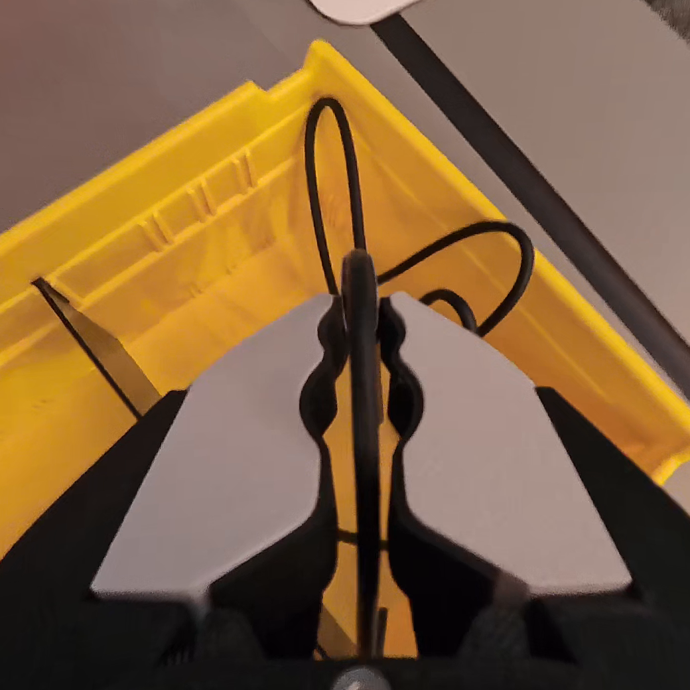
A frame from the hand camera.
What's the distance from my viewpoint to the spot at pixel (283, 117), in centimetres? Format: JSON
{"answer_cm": 22.5}
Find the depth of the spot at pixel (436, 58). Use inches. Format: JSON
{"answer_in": 13.3}
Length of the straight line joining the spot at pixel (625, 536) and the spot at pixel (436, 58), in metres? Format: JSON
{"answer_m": 0.342}
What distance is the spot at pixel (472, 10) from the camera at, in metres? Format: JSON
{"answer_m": 0.349}
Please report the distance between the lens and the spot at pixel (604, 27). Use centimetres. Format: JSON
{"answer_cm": 35.1}
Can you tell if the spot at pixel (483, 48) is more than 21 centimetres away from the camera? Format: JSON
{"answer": true}
